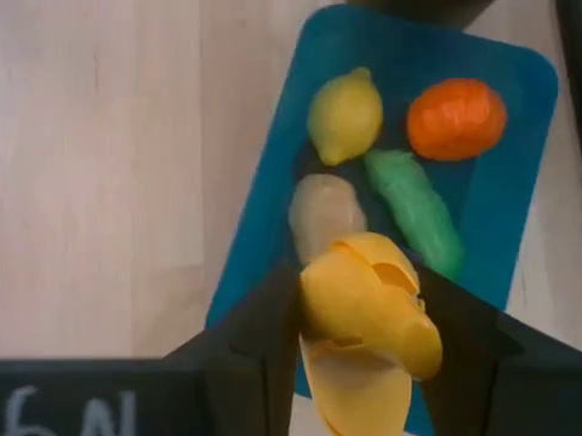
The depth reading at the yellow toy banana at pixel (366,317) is 0.077 m.
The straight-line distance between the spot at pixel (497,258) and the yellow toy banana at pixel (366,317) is 0.141 m.
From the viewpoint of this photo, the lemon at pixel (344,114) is 0.214 m away.
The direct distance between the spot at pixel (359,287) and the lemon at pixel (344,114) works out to 0.152 m.
